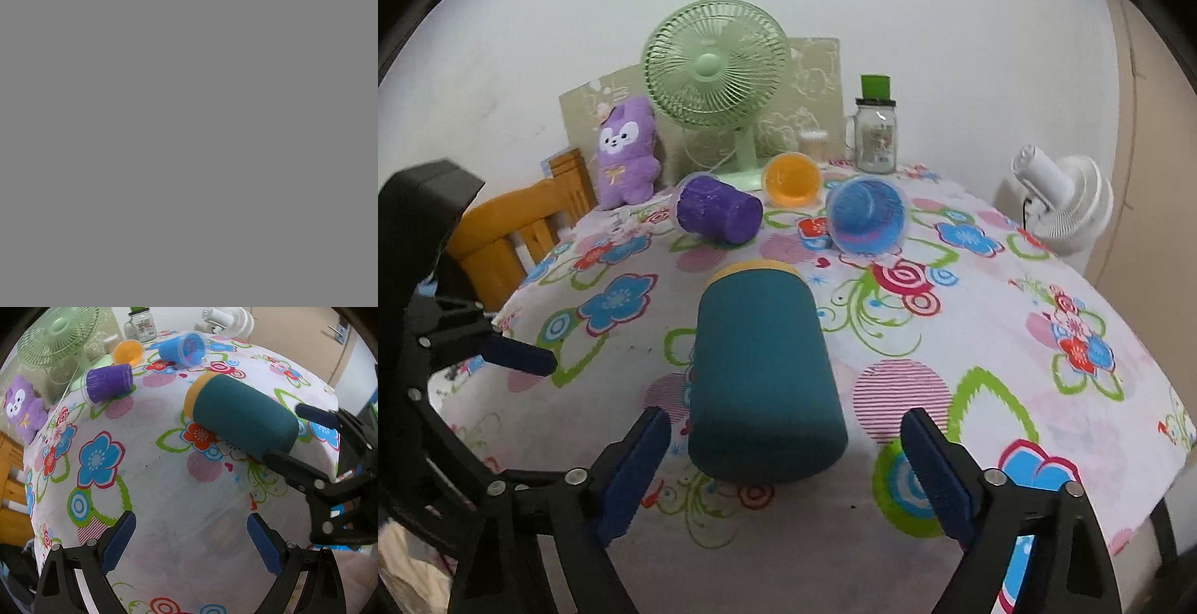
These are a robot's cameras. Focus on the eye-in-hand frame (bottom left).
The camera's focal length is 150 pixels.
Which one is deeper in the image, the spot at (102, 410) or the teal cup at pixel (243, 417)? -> spot at (102, 410)
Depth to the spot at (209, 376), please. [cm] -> 12.0
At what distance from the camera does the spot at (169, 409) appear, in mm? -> 186
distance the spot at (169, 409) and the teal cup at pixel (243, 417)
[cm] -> 11.1
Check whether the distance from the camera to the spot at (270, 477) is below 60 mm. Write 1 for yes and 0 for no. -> 0
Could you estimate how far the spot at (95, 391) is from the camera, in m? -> 0.170
